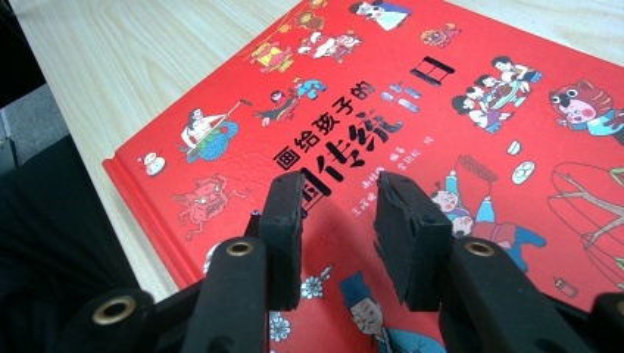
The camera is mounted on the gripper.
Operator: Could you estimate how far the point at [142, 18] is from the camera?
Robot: ~27.0 cm.
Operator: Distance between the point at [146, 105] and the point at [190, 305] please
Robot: ~18.7 cm.
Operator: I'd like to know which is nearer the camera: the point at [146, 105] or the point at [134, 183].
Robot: The point at [134, 183].
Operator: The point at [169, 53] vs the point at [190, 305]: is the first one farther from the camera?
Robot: Yes.
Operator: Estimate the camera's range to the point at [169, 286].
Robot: ~14.4 cm.
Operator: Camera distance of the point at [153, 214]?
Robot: ~13.6 cm.
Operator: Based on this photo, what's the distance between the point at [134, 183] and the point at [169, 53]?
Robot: ~13.4 cm.
